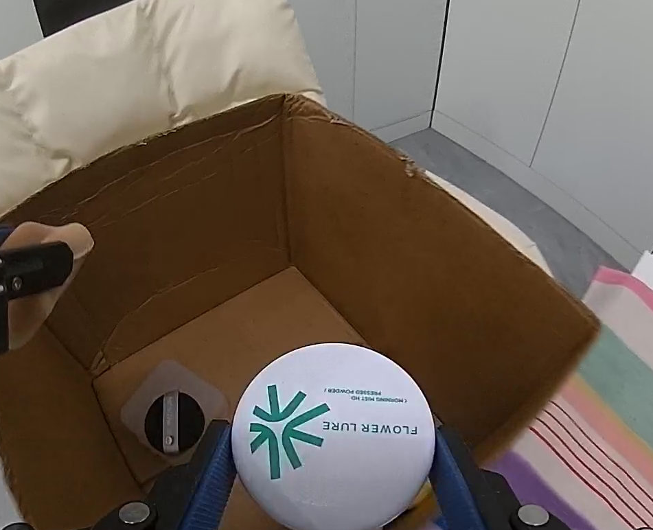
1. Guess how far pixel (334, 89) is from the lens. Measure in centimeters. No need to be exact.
Around 113 cm.
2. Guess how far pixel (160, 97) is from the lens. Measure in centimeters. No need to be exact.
Around 43 cm.
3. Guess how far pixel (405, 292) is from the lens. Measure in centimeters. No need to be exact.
Around 32 cm.
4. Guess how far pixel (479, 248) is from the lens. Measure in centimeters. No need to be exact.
Around 24 cm.
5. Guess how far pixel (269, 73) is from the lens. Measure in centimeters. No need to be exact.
Around 46 cm.
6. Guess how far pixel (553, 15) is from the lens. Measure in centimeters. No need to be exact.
Around 88 cm.
